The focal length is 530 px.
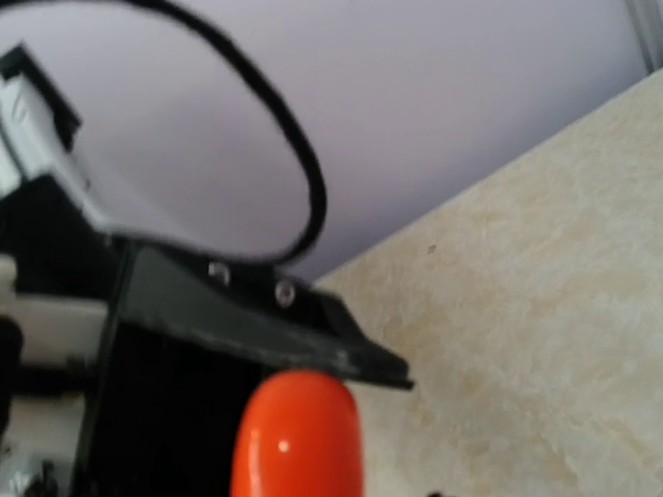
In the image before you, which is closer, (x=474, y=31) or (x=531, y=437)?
(x=531, y=437)

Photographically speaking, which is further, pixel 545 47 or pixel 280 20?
pixel 545 47

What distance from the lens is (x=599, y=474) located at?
0.316 m

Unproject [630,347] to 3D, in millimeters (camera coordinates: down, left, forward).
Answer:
(78, -242, 382)

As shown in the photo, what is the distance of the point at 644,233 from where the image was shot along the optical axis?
471 mm

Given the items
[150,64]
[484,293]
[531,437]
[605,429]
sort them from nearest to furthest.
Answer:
[605,429] → [531,437] → [484,293] → [150,64]

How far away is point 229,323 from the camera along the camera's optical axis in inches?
4.36

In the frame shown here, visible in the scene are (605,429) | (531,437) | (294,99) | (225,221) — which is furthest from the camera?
(225,221)

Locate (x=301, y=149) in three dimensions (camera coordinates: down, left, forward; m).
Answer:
(-0.135, 0.033, 0.714)

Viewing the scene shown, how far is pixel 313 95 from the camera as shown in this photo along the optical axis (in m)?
0.688

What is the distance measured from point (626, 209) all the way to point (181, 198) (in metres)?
0.551

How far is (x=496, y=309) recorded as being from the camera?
0.503 metres

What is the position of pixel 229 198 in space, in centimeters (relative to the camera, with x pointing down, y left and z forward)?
(-7.0, 13.4, 72.1)

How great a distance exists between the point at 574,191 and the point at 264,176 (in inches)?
15.78

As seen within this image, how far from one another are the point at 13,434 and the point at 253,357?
3.03 inches

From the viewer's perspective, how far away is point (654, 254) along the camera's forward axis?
44.4 cm

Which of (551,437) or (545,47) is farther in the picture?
(545,47)

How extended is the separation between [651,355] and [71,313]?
0.397 metres

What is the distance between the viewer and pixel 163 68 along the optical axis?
637 mm

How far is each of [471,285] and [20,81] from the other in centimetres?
46.1

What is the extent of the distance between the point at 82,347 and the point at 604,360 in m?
0.383

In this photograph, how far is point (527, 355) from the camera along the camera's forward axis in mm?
435

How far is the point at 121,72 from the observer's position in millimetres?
628
